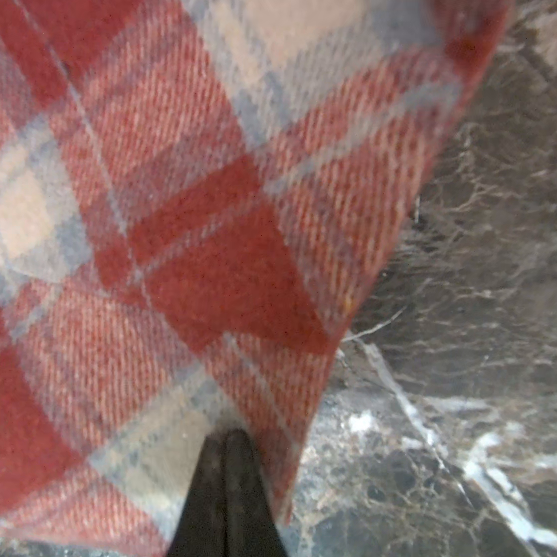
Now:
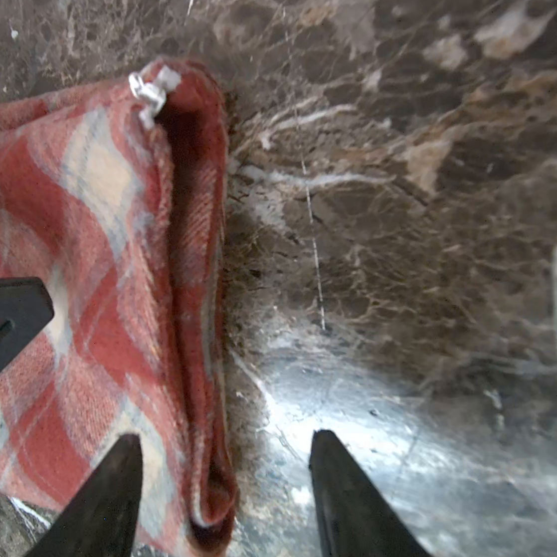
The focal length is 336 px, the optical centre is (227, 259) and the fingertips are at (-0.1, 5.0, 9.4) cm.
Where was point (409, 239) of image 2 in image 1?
[526, 117]
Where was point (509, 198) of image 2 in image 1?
out of view
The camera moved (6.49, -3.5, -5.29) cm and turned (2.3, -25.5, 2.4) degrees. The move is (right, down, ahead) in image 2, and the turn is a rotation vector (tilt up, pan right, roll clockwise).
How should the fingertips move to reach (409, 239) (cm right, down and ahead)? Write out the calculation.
Same point in image 1: (526, 117)
Lens distortion: small
Corrected for the turn = (526, 117) rotated by (-2.3, 25.5, -2.4) degrees = (986, -12)
Parallax in x = 986 - 409 = 577 px
Pixels from centre = 986 - 227 = 759 px
Depth = (focal length × move right - pixels from centre × move ahead) / parallax = (336 × 6.49 - 759 × (-5.29)) / 577 = (2180.64 - (-4015.11)) / 577 = 6195.75 / 577 = 10.7 cm
Right of the camera = (x - centre x) × depth / focal length = (409 - 227) × 10.7 / 336 = 5.8 cm
Down from the camera = (y - centre y) × depth / focal length = (239 - 259) × 10.7 / 336 = -0.6 cm
Offset = (right, down, depth) - fingertips = (5.8, -0.6, 10.7) - (-0.1, 5.0, 9.4) = (5.9, -5.6, 1.3) cm
Would the fingertips close on that exact spot? no
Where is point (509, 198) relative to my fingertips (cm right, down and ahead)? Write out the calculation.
Same point in image 1: out of view, so can't triangulate
Depth by eye ≈ 9.3 cm
Right of the camera = (x - centre x) × depth / focal length = (509 - 227) × 9.3 / 336 = 7.8 cm
Down from the camera = (y - centre y) × depth / focal length = (198 - 259) × 9.3 / 336 = -1.7 cm
Offset = (right, down, depth) - fingertips = (7.8, -1.7, 9.3) - (-0.1, 5.0, 9.4) = (7.9, -6.7, -0.1) cm
Would the fingertips close on that exact spot? no
